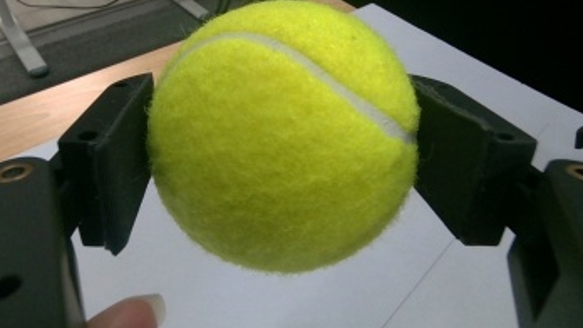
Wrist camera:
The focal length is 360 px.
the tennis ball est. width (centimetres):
6.6
